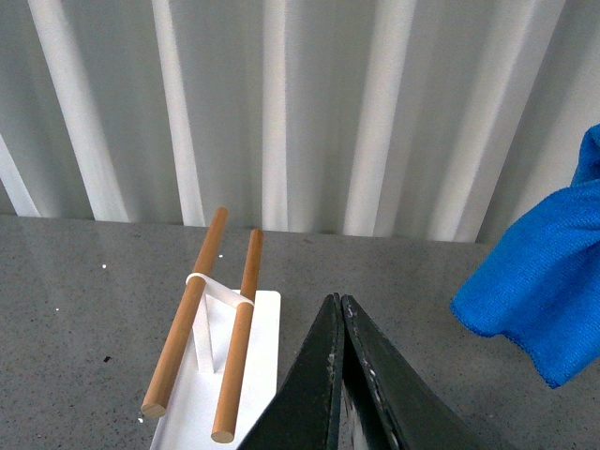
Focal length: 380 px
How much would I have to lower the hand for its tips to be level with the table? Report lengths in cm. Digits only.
27.4
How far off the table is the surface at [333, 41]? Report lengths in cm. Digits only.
30.4
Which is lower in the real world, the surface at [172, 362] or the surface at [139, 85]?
surface at [172, 362]
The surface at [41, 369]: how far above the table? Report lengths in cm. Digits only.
0.0
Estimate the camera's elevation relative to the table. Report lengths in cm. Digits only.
34.5
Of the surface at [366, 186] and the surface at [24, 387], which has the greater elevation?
surface at [366, 186]
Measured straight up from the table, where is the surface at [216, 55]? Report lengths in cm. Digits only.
27.8
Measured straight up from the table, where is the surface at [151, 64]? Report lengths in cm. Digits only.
25.8
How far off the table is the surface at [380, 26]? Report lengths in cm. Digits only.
32.5
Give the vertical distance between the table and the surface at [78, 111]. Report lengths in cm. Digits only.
19.6
